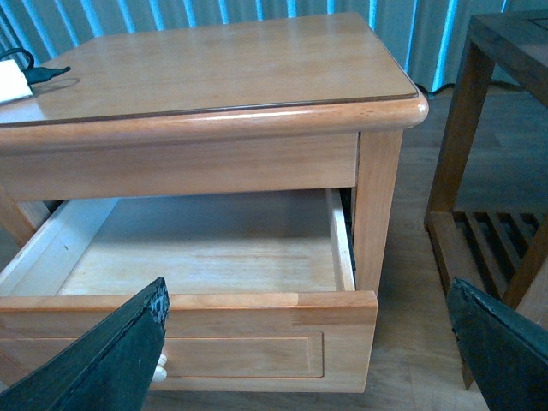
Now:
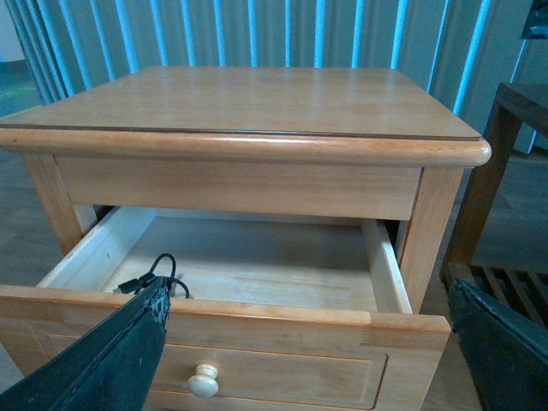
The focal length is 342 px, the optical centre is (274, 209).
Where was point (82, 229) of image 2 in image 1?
[33, 225]
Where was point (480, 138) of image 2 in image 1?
[416, 94]
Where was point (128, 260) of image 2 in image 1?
[91, 248]
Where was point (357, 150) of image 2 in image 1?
[283, 121]
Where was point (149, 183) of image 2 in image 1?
[83, 175]
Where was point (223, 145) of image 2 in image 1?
[143, 130]
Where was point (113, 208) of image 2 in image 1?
[63, 201]
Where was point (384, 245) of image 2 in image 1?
[335, 213]
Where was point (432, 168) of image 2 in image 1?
[369, 131]
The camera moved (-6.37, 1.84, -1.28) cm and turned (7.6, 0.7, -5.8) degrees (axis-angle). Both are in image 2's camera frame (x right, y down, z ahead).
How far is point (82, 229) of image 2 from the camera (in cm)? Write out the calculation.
Same point in image 1: (33, 225)
Lens distortion: small
Without the rotation = (33, 225) rotated by (-7.6, -0.7, 5.8) degrees = (21, 246)
Parallax in x = 21 − 82 = -61 px
Pixels from centre = 21 − 274 = -253 px
Depth = (focal length × move right − pixels from centre × move ahead) / parallax = (342 × (-6.37) − (-253) × (-1.28)) / (-61) = (-2178.54 − 323.84) / (-61) = -2502.38 / (-61) = 41.0 cm
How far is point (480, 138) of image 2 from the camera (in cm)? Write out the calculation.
Same point in image 1: (416, 94)
Lens distortion: small
Without the rotation = (416, 94) rotated by (-7.6, -0.7, 5.8) degrees = (415, 157)
Parallax in x = 415 − 480 = -65 px
Pixels from centre = 415 − 274 = 141 px
Depth = (focal length × move right − pixels from centre × move ahead) / parallax = (342 × (-6.37) − 141 × (-1.28)) / (-65) = (-2178.54 − (-180.48)) / (-65) = -1998.06 / (-65) = 30.7 cm
